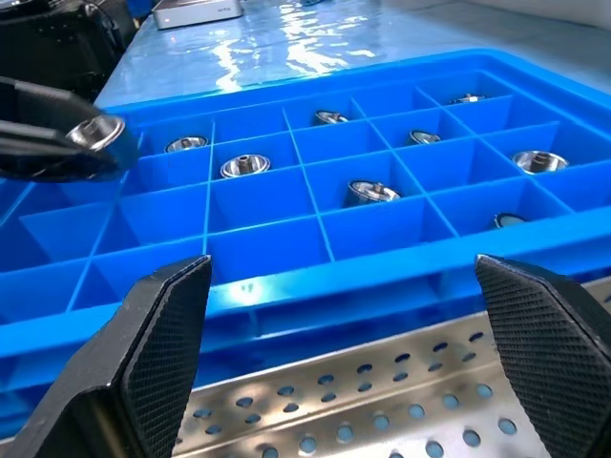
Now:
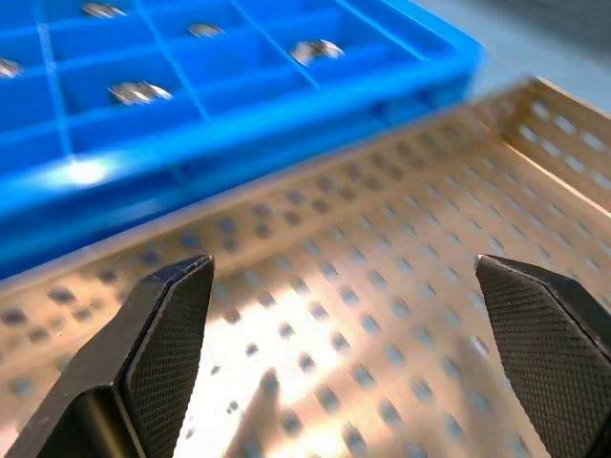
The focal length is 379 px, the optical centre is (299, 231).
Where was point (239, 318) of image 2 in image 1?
[483, 441]
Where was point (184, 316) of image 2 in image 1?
on the gripper
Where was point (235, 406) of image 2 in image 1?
out of view
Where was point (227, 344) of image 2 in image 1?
out of view
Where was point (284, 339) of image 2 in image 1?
out of view
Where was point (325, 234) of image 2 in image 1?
hidden
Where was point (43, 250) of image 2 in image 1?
[310, 328]
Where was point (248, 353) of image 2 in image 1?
out of view
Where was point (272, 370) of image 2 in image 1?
out of view
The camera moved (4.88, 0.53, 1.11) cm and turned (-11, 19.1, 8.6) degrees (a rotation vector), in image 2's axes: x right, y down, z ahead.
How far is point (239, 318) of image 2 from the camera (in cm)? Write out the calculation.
Match in image 1: (483, 441)
Lens distortion: small
Corrected for the turn = (483, 441) rotated by (11, -19.1, -8.6) degrees = (356, 323)
Disparity in x = 356 - 239 = 117 px
Pixels from centre = 356 - 299 = 57 px
Depth = (focal length · move right - pixels from centre · move ahead) / disparity = (379 · 4.88 - 57 · 1.11) / 117 = (1849.52 - 63.27) / 117 = 1786.25 / 117 = 15.3 cm
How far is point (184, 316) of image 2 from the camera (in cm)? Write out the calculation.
Match in image 1: it moves with the camera, so can't triangulate
Depth by eye ≈ 8.1 cm
